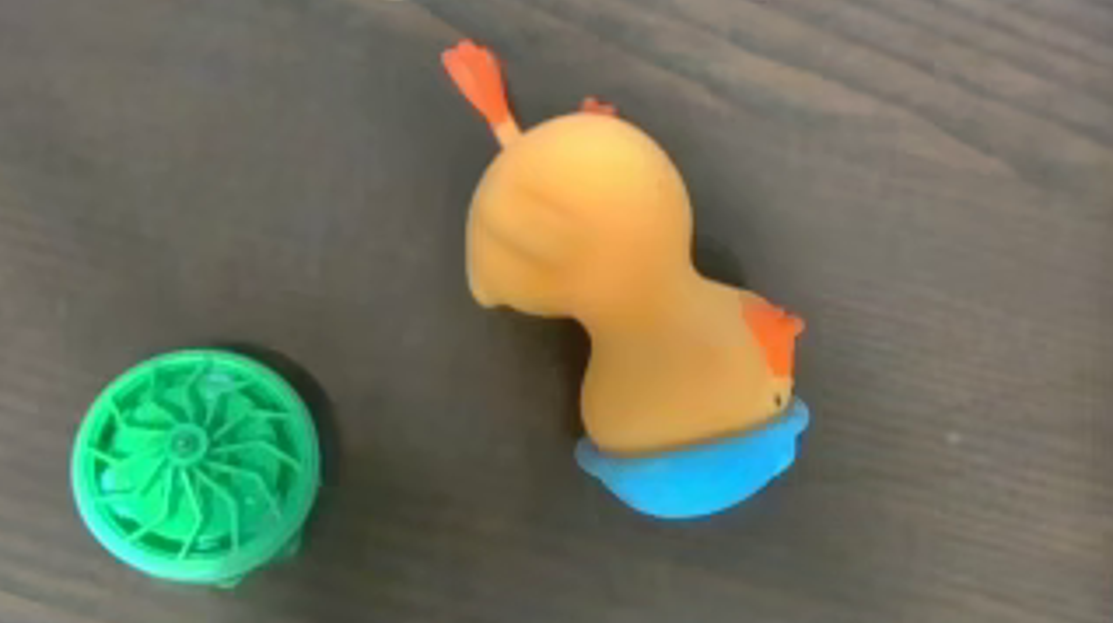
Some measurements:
For the green round toy near 197,435, is its width over 67 mm? (yes/no) no
Let me know the depth of the orange duck toy near 579,222. Use mm. A rough figure will do. Reply in plain English. The camera is separated from the orange duck toy near 579,222 by 250 mm.
